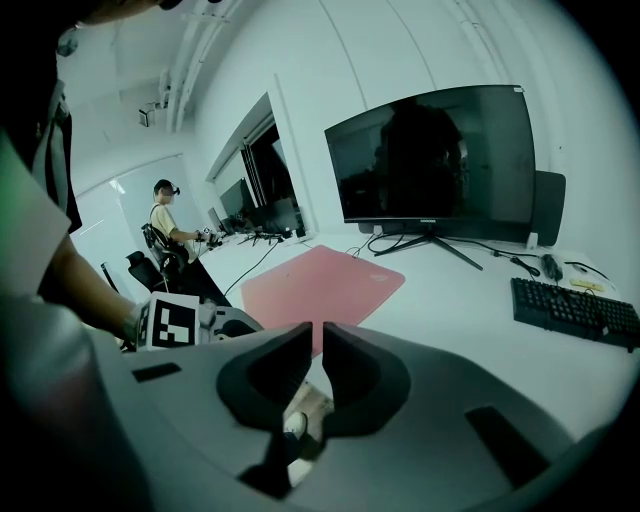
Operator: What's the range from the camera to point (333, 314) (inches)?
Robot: 13.0 in
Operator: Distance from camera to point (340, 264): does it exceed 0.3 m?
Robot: Yes
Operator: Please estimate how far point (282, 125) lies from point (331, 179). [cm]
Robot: 50.1 cm
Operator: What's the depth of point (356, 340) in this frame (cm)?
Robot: 7.7 cm
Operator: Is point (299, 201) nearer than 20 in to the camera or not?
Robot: No
